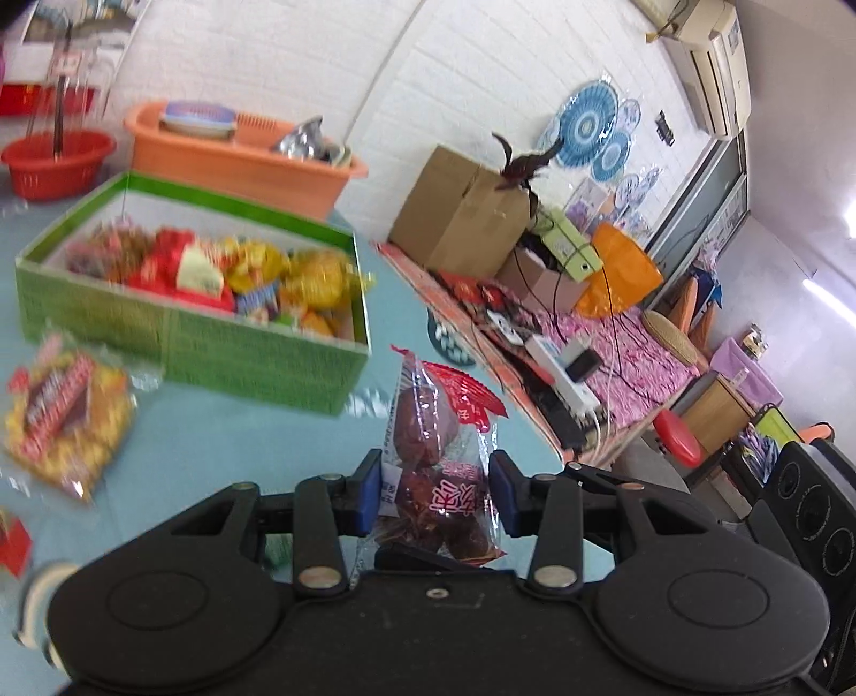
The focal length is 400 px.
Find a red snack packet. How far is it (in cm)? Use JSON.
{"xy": [441, 433], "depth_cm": 13.8}
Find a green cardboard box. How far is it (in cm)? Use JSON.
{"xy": [277, 363], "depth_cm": 25.1}
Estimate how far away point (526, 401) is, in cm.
62.6
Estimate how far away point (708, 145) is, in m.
1.47
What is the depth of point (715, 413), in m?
2.02
